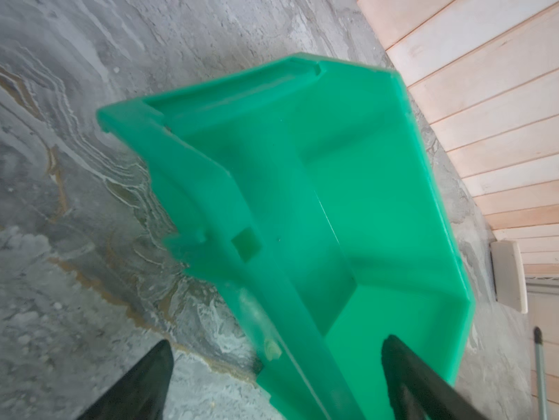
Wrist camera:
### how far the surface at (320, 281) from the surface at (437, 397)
around 113 mm

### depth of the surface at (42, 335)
around 88 mm

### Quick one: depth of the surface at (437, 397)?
around 64 mm

